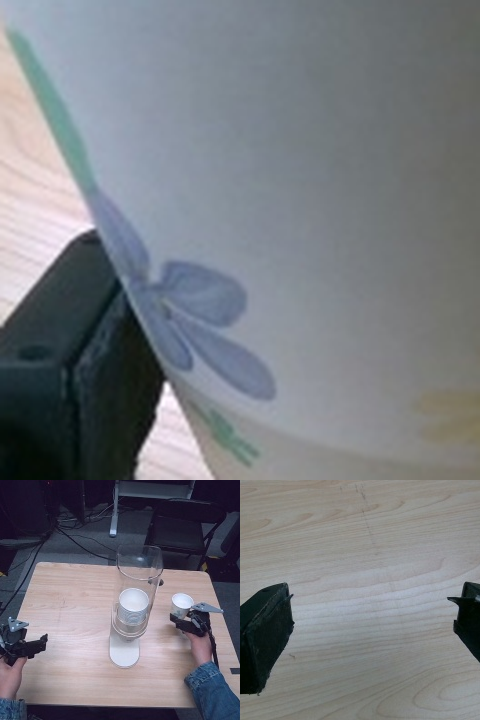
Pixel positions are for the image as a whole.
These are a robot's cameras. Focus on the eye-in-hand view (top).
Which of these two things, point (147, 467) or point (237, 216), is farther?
point (147, 467)

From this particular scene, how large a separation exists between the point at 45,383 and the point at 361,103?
4.4cm

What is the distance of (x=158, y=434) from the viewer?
0.17 meters

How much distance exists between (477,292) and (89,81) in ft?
0.09

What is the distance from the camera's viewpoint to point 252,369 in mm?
62

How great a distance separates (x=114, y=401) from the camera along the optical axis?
80 millimetres

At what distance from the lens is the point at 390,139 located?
4.1 centimetres

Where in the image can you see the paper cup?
[424, 139]

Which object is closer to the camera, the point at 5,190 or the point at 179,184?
the point at 179,184

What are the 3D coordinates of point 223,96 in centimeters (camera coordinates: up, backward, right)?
(0.8, -4.1, -0.1)

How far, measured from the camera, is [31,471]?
0.07 metres

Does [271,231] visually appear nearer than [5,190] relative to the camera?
Yes

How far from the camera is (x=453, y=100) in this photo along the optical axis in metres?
0.04

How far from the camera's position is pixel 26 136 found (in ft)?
0.78

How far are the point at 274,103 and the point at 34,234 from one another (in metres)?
0.18

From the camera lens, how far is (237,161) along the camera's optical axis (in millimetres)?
45

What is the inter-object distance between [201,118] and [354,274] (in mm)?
14

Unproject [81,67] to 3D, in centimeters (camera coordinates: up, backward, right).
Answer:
(1.0, -4.5, -0.9)
